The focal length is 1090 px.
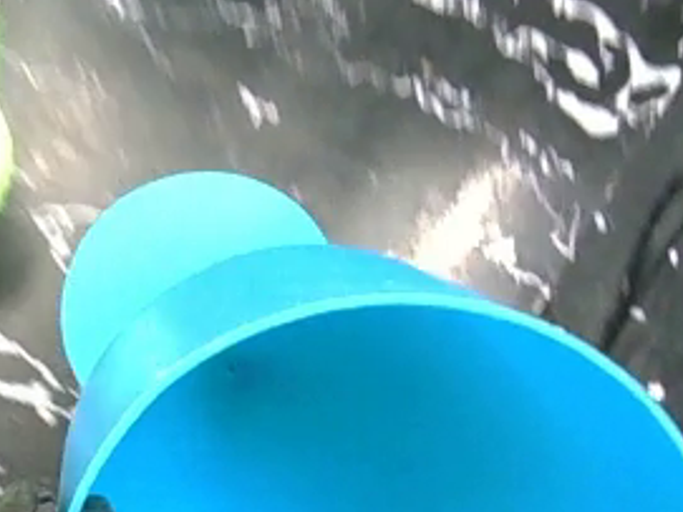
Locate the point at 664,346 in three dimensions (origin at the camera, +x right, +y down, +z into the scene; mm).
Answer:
(119, 36, 455)

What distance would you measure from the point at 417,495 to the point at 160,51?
0.902 feet

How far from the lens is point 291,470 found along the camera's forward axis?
0.196 meters

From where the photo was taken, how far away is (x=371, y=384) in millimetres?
186

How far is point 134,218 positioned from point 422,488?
12.2 cm

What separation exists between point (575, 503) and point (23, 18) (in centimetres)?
31.7

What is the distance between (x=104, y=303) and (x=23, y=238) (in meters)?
0.134

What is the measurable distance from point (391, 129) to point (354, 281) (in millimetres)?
309

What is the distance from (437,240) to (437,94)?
2.22 inches

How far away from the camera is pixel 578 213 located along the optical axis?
0.453 meters

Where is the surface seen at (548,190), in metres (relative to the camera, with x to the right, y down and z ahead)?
(0.075, -0.023, 0.451)

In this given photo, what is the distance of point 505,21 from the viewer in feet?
1.502

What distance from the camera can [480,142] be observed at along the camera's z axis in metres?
0.447

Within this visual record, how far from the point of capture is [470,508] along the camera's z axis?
0.178 metres

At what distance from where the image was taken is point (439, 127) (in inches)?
17.49

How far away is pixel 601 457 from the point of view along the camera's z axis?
0.154 meters

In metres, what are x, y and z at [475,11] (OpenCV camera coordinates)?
(0.048, -0.093, 0.455)

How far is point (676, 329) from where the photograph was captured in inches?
18.01
